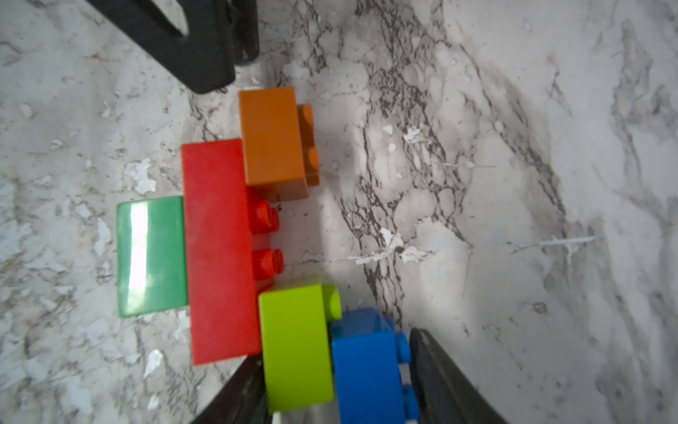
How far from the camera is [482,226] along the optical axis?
0.374 feet

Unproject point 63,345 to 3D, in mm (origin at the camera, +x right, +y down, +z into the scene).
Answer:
(-109, 50, 93)

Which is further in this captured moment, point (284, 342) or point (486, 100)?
point (486, 100)

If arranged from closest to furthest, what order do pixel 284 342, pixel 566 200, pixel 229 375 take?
pixel 284 342, pixel 229 375, pixel 566 200

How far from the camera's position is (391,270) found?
0.352ft

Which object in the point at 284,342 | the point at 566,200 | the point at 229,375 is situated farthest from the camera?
the point at 566,200

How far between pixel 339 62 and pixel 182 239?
4.10 inches

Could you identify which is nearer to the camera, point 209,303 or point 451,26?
point 209,303

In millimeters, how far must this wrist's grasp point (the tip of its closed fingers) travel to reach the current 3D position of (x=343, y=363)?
24

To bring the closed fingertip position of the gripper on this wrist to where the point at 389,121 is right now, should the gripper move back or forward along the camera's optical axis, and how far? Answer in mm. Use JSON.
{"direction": "forward", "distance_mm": 23}

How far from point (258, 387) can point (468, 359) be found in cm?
8.8

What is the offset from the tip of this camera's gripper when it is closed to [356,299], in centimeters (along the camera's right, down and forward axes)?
(0.6, -1.4, 0.9)

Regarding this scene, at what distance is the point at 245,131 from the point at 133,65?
8.4 cm

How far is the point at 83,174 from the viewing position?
0.103 metres

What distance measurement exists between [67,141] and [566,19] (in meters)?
0.264

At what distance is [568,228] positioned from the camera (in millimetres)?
117

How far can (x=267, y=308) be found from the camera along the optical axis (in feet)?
0.236

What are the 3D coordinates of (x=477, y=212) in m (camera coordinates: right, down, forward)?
(0.066, 0.001, 0.115)

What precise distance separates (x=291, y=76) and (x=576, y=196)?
15.5 centimetres

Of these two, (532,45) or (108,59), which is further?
(532,45)

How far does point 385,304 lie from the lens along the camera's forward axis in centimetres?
10.5

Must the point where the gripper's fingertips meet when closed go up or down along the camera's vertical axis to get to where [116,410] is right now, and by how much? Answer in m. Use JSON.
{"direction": "down", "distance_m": 0.021}

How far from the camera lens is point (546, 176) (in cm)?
12.1

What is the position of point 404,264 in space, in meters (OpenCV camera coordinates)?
(0.029, 0.023, 0.108)

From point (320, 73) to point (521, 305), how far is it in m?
0.141

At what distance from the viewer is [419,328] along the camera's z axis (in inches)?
4.12

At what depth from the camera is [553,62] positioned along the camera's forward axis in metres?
0.132
